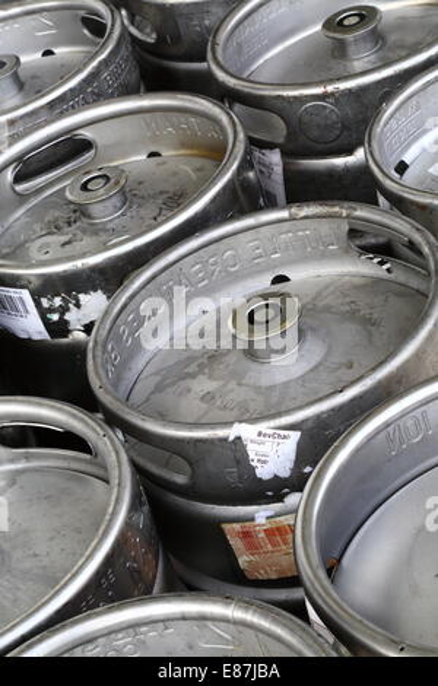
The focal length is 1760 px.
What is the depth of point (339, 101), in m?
2.131
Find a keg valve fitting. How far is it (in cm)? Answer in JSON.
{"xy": [267, 326], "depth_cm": 193.5}
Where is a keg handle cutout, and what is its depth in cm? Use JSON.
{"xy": [51, 162], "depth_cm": 247.5}
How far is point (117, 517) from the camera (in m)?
1.743
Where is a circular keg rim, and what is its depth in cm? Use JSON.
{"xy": [177, 610], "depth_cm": 161.4}
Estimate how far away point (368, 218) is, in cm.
198.5
